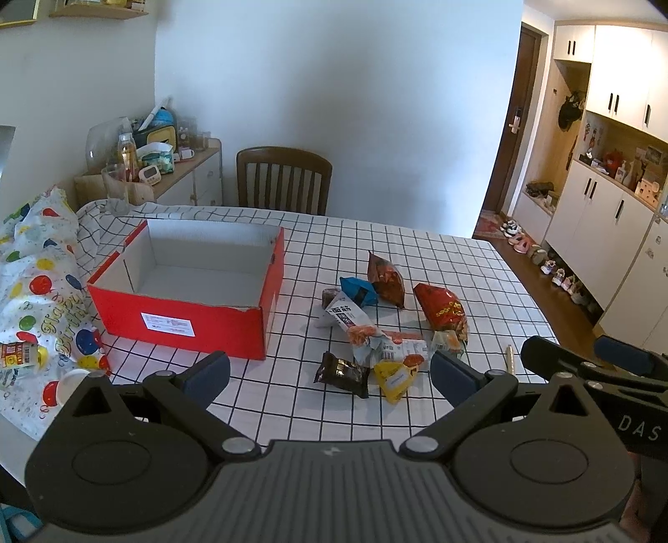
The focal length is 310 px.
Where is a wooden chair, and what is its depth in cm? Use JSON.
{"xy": [284, 180], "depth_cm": 131.4}
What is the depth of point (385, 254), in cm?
68.2
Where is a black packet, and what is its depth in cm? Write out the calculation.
Position in the image: (342, 374)
Edge pixels: (341, 389), (350, 361)
Size in the image = √((350 - 341)² + (389 - 361)²) = 29 px
Actual size ≈ 3.8 cm
Depth = focal length · actual size / size in the image = 310 · 3.8 / 29 = 40.6 cm
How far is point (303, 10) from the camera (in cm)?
88.7
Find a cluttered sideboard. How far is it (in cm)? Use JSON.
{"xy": [177, 182], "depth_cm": 90.5}
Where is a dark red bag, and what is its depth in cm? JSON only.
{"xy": [386, 280], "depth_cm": 50.7}
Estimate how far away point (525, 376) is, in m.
0.423
